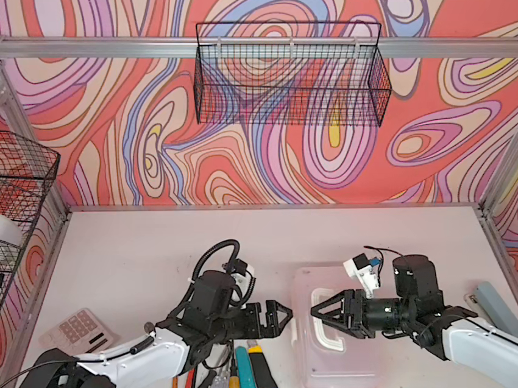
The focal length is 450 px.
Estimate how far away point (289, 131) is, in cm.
111.4
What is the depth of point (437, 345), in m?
0.662
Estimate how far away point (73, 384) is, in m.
0.500
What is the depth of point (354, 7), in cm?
90.1
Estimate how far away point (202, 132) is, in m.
1.113
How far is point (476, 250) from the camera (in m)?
1.173
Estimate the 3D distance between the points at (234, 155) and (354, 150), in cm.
31.4
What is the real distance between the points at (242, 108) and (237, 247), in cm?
44.0
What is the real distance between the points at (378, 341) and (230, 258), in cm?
32.3
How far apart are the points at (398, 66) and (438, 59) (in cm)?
8.7
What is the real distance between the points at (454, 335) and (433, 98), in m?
0.647
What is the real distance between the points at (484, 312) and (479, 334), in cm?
44.7
